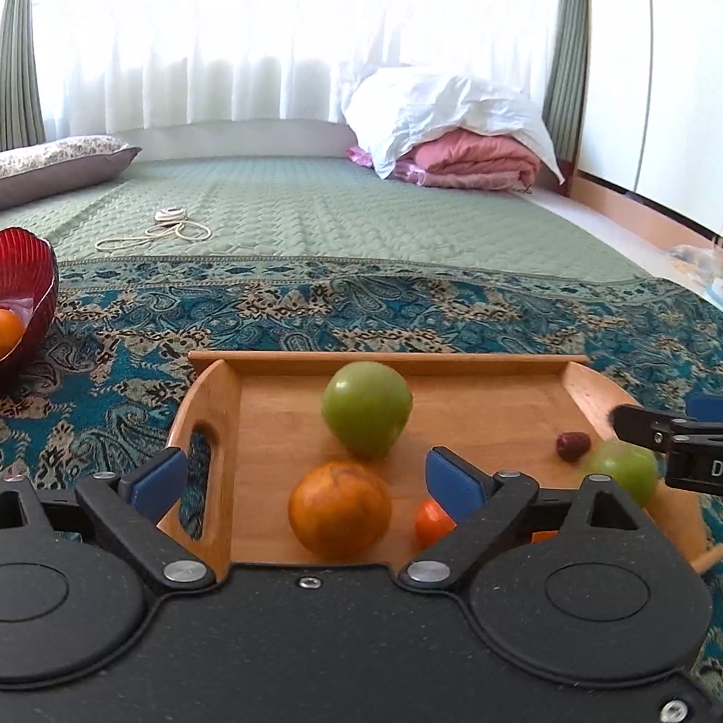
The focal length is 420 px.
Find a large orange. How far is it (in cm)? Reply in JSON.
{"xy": [340, 509], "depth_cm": 18.4}
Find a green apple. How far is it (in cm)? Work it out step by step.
Position in the image: (365, 409)
Edges: (340, 444), (391, 367)
Apparent size = sqrt((391 - 340)**2 + (444 - 367)**2) = 92 px
Real size ~ 5.9 cm
Distance = focal length * real size / apparent size = 420 * 5.9 / 92 = 26.9 cm
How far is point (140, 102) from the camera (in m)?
1.276
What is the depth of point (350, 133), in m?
1.464
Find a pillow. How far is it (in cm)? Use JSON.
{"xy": [33, 172], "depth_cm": 90.4}
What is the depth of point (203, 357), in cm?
32.4
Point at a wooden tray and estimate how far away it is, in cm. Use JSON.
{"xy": [478, 411], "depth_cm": 31.3}
